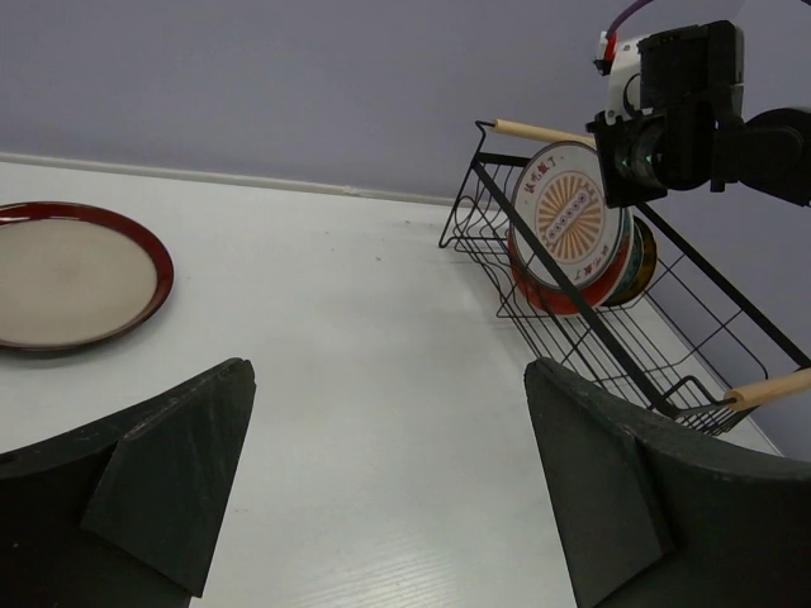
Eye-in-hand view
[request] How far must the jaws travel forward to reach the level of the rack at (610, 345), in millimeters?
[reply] 201 mm.
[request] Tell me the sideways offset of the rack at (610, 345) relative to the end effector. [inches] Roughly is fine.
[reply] 8 in to the right.
